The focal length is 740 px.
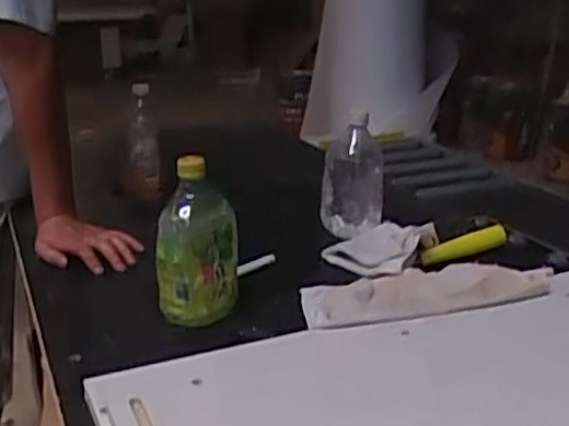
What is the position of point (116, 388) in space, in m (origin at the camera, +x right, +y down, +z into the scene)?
(-0.161, 0.168, 0.715)

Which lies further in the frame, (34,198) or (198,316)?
(34,198)

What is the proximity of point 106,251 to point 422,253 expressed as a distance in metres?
0.43

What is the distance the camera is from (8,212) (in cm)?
121.0

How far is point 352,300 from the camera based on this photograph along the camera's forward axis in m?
0.89

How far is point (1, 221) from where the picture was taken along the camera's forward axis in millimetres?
1193

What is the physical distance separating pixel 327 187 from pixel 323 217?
0.05 m

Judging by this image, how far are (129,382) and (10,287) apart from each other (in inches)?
26.45

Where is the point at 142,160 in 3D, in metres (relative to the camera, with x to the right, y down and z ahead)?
(-0.242, -0.091, 1.273)

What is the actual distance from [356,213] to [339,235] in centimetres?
5.3

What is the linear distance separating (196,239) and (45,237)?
1.094 ft

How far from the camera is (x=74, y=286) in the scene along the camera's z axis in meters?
0.96

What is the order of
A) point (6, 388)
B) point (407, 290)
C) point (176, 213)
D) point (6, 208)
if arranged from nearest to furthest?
point (176, 213) → point (407, 290) → point (6, 208) → point (6, 388)

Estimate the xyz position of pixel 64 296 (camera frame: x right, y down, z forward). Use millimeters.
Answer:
(-278, 106, 943)

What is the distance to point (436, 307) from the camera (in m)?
0.85

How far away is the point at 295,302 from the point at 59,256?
0.34m

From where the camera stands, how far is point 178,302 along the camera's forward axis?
32.96 inches

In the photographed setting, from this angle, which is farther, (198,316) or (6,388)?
(6,388)

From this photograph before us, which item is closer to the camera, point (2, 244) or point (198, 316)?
point (198, 316)

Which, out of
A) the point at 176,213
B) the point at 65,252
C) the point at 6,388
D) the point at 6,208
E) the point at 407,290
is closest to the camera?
the point at 176,213

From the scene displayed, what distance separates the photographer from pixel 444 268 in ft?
3.29

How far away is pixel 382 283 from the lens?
94.1 centimetres

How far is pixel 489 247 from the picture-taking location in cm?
107.3
